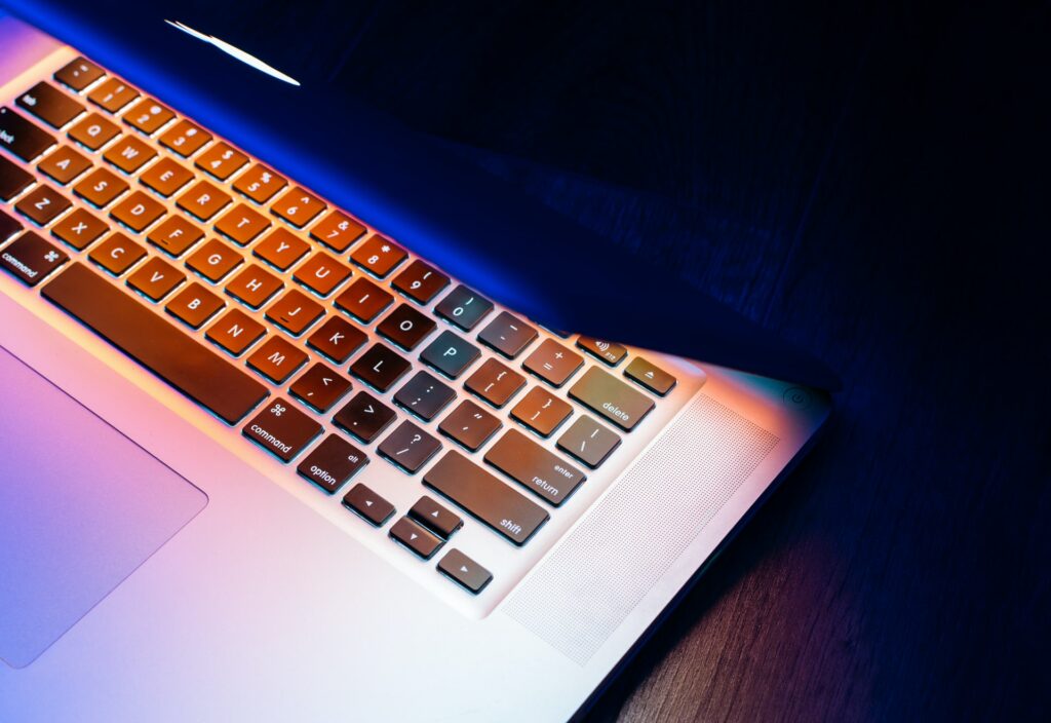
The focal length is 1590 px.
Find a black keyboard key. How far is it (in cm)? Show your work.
Pixel: (155, 344)
Edges: (55, 276), (251, 407)
Apparent span = √((251 - 55)² + (407 - 276)²) = 236 px
Actual span ≈ 9.1 cm
Depth = focal length × actual span / apparent span = 1590 × 9.1 / 236 = 61.3 cm
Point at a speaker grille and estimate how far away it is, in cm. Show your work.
Pixel: (640, 529)
Edges: (539, 636), (743, 417)
Apparent span = √((743 - 539)² + (636 - 417)²) = 299 px
Actual span ≈ 10.5 cm
Depth = focal length × actual span / apparent span = 1590 × 10.5 / 299 = 55.8 cm
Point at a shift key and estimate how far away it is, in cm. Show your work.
Pixel: (485, 497)
Edges: (434, 465), (538, 529)
Apparent span = √((538 - 434)² + (529 - 465)²) = 122 px
Actual span ≈ 4.4 cm
Depth = focal length × actual span / apparent span = 1590 × 4.4 / 122 = 57.3 cm
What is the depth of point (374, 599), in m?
0.55
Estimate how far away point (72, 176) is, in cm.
66.1
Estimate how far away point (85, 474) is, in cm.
58.4
